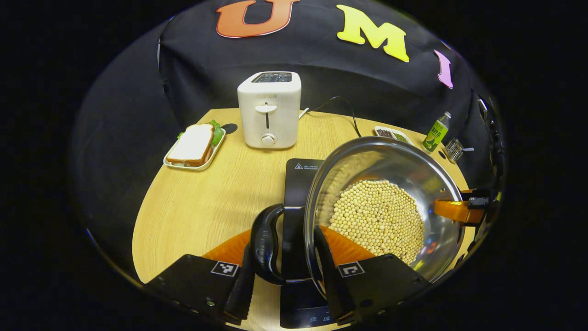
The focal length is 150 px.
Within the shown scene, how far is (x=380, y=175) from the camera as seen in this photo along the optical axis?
0.223 metres

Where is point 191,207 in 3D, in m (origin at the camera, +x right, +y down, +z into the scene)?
(-0.178, 0.078, 0.204)

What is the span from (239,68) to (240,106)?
310 millimetres

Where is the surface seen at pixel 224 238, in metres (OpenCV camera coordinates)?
(-0.103, 0.120, 0.180)

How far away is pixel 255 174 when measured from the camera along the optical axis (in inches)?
10.57

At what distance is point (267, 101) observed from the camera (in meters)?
0.225

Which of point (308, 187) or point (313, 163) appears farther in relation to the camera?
point (313, 163)

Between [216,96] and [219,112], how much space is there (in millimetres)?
109

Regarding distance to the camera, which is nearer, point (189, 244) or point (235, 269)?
point (235, 269)

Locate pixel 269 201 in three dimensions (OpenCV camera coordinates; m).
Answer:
(-0.039, 0.062, 0.234)

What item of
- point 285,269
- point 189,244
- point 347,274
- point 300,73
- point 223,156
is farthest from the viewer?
point 300,73

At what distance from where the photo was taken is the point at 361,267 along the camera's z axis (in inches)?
2.37

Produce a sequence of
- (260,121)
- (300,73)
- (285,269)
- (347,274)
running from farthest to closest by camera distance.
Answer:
(300,73), (260,121), (285,269), (347,274)

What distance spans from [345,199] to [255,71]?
513mm

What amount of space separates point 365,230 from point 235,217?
19.3cm

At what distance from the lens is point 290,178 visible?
22.0 cm

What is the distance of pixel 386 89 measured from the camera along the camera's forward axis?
0.432 meters

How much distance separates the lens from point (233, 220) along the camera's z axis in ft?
0.662

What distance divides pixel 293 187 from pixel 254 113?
0.165 m

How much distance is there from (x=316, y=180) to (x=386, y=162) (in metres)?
0.152

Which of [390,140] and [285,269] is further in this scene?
[390,140]

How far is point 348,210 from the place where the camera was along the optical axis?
0.186 meters

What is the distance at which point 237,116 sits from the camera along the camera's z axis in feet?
1.343
